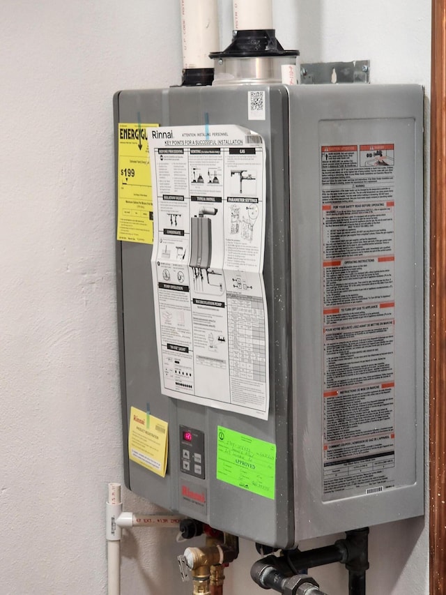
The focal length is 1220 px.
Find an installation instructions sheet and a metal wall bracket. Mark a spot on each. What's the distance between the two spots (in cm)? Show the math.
Installation instructions sheet: at (210, 266), depth ~ 180.8 cm
Metal wall bracket: at (335, 72), depth ~ 191.6 cm
Offset across the image ~ 36.2 cm
Depth offset = 191.6 - 180.8 = 10.8 cm
Distance = sqrt(offset across the image**2 + depth offset**2) = sqrt(36.2**2 + 10.8**2) = 37.8 cm
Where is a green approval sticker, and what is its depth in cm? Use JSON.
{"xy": [246, 462], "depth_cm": 181.4}
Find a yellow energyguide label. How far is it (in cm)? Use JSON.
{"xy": [134, 184], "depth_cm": 197.6}
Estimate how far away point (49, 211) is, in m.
2.01
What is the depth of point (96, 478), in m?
2.12
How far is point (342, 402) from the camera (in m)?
1.80
